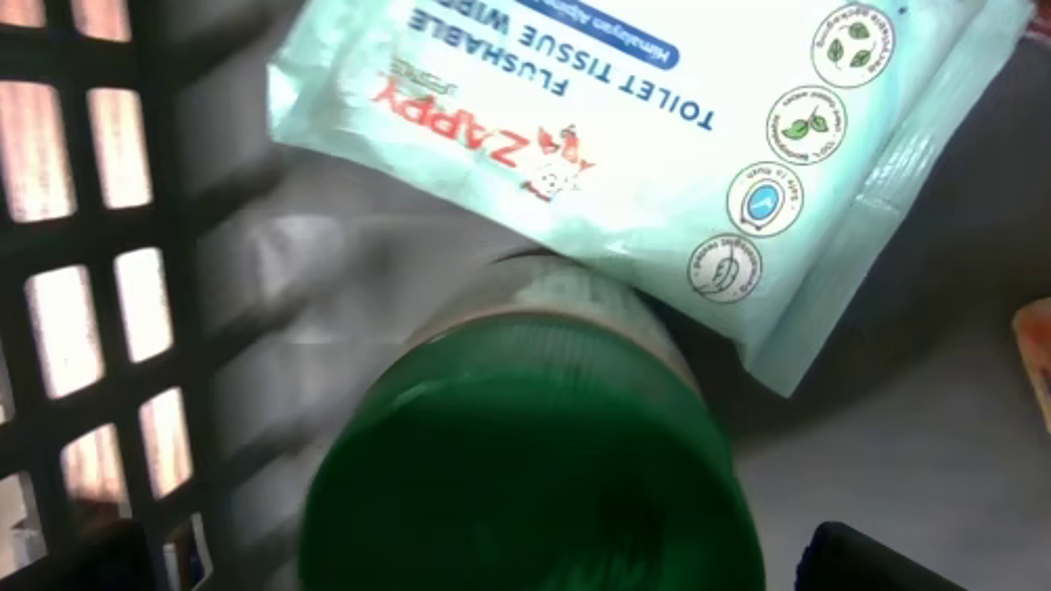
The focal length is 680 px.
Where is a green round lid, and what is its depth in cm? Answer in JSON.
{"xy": [532, 558], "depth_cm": 9.2}
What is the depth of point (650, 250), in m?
0.139
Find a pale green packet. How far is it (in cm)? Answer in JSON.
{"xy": [685, 105], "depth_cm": 12.9}
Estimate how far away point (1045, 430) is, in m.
0.157
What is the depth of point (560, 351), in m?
0.092
